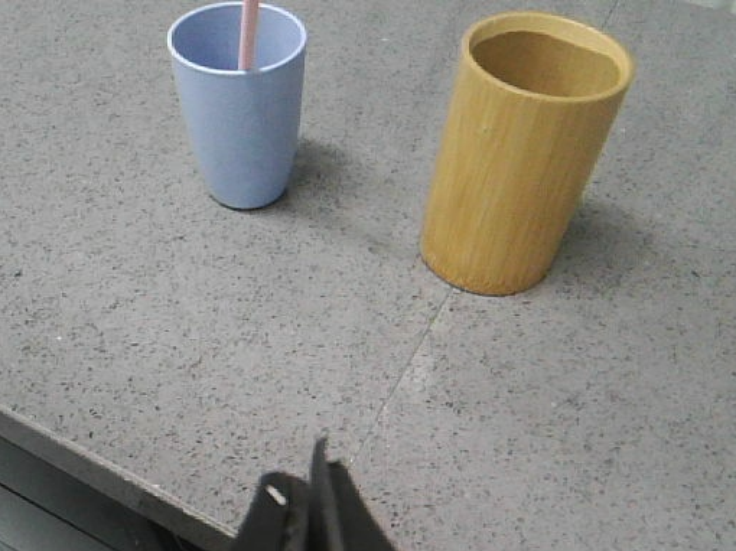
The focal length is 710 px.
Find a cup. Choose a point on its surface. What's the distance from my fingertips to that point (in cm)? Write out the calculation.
Where the fingertips would meet: at (310, 524), depth ≈ 11.7 cm
Cup: at (240, 103), depth ≈ 39.1 cm
Forward = object depth - fingertip depth = 39.1 - 11.7 = 27.4 cm
Right of the fingertips ≈ -3.2 cm
Down from the fingertips ≈ -15.6 cm
Distance = sqrt(forward^2 + right^2 + down^2) = sqrt(27.4^2 + (-3.2)^2 + (-15.6)^2) = 31.7 cm
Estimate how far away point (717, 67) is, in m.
0.584
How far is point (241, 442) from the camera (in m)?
0.355
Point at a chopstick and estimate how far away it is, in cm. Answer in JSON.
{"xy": [248, 32], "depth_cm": 35.5}
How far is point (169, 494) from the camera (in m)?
0.336
